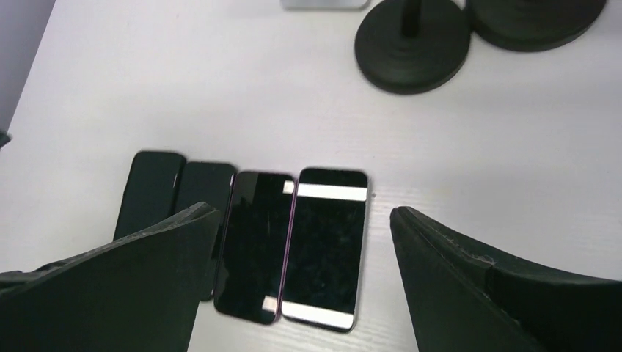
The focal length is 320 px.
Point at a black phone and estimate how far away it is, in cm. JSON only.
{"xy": [149, 193], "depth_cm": 36.8}
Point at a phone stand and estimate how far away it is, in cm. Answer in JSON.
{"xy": [413, 36], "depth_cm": 30.2}
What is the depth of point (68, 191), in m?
0.425
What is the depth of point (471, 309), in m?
0.079
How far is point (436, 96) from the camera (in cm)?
30.1
